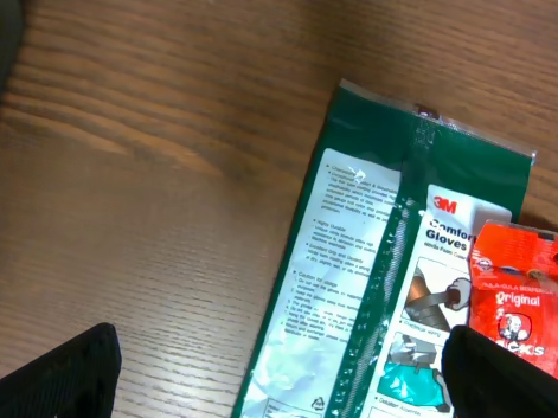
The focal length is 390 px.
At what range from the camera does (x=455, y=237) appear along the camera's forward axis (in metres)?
0.240

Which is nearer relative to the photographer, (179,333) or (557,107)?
(179,333)

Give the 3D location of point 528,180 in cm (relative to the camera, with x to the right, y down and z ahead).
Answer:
(17.0, -1.9, 26.1)

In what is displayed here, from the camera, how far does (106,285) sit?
24.0 centimetres

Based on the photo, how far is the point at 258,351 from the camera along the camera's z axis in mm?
237

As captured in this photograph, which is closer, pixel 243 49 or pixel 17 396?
pixel 17 396

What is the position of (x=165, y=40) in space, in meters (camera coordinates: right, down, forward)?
(-0.074, -0.109, 0.248)

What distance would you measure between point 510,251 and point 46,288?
0.944 ft

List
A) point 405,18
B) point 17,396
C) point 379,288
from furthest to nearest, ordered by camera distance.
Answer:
point 405,18
point 379,288
point 17,396

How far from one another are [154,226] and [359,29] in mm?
188

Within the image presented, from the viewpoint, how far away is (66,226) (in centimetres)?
24.0

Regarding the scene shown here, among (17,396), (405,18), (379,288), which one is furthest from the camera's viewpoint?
(405,18)

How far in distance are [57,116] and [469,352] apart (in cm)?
25.8

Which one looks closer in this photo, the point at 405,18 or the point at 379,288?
the point at 379,288

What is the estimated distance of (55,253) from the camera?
0.239 metres

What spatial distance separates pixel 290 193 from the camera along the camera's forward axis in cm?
25.0

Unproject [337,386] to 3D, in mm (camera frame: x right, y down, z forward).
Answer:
(35, 108, 232)

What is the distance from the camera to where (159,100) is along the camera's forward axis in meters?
0.247

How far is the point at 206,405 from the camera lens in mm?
241

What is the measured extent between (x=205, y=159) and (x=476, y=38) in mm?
202

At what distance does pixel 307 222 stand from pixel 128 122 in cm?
13.0

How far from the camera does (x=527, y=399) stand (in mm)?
63
